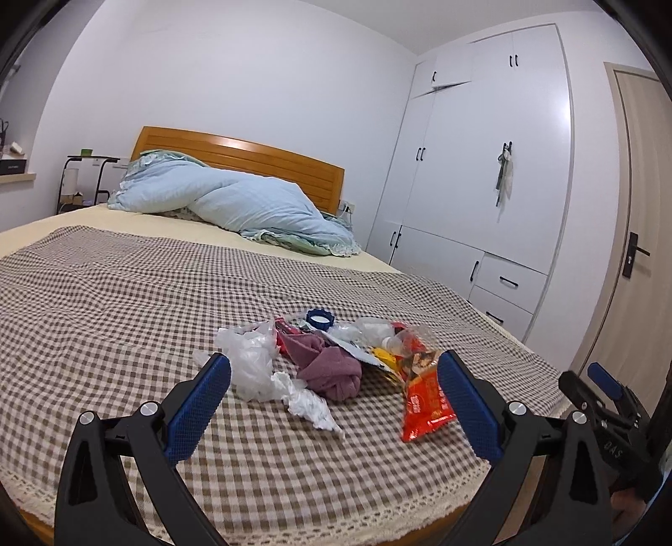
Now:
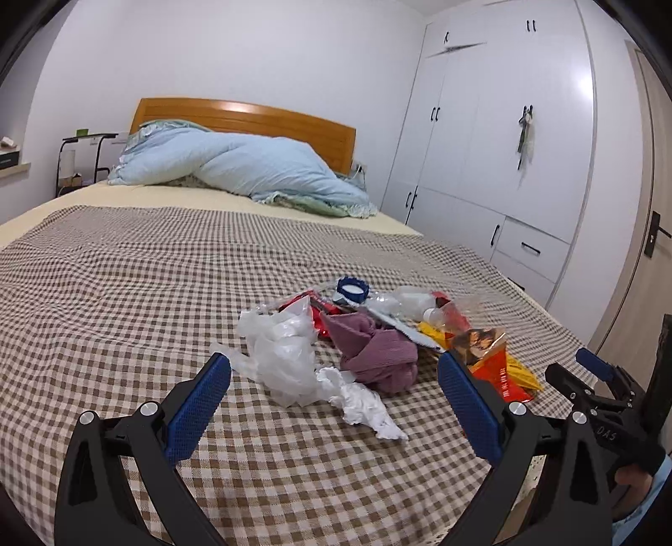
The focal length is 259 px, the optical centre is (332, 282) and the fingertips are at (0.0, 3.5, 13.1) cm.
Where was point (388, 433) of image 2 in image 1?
[324, 425]
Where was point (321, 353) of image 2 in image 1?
[283, 367]
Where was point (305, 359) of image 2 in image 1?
[263, 364]
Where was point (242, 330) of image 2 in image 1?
[219, 342]
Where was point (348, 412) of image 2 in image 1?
[292, 405]
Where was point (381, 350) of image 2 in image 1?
[326, 363]
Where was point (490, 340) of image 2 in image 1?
[429, 360]
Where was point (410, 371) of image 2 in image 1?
[352, 382]
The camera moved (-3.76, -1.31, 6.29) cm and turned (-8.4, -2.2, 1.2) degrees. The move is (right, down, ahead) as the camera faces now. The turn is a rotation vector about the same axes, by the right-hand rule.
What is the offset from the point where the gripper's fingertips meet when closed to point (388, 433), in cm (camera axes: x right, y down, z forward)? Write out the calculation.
Match in image 1: (324, 425)
Lens distortion: too large to triangulate
Estimated depth ~ 16.3 cm
Right of the camera ~ 4.1 cm
Down from the camera ~ 11.0 cm
From the fingertips = (right, down, depth) - fingertips = (4.1, 11.0, 16.3) - (0.0, 3.5, 13.1) = (4.1, 7.5, 3.2) cm
Between the fingers? no
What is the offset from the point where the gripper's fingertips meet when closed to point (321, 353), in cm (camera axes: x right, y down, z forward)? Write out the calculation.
Match in image 1: (283, 367)
Lens distortion: too large to triangulate
Estimated depth ~ 27.2 cm
Right of the camera ~ -1.2 cm
Down from the camera ~ 7.6 cm
From the fingertips = (right, down, depth) - fingertips = (-1.2, 7.6, 27.2) - (0.0, 3.5, 13.1) = (-1.2, 4.1, 14.1) cm
Between the fingers? no
